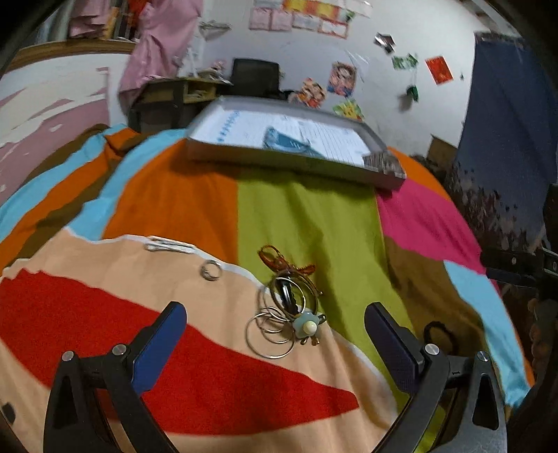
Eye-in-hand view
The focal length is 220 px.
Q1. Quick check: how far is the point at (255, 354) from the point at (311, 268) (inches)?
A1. Approx. 4.4 inches

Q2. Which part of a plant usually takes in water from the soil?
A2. The roots

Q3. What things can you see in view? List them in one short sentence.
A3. I can see a multicoloured cloth, a shallow tray-like box, a tangle of thin loops, a small ring, a dark chair and pictures on the wall.

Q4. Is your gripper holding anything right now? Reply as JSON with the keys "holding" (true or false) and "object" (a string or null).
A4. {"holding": false, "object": null}

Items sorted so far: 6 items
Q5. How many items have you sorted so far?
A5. 6 items

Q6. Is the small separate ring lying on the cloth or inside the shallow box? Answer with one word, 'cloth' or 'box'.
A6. Cloth

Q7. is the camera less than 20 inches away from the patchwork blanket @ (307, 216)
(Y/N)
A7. Y

